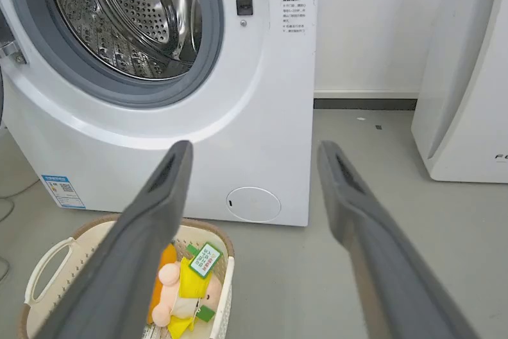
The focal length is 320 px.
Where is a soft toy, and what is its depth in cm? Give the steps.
Pixel: (191, 291)
Edges: (154, 323), (201, 276)
Size in the image = sqrt((201 - 154)**2 + (323 - 276)**2) = 66 px
True size ~ 10.5 cm
Distance = focal length * true size / size in the image = 320 * 10.5 / 66 = 50.9 cm
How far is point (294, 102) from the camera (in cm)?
49.3
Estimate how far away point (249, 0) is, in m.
0.43
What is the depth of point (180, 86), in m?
0.53
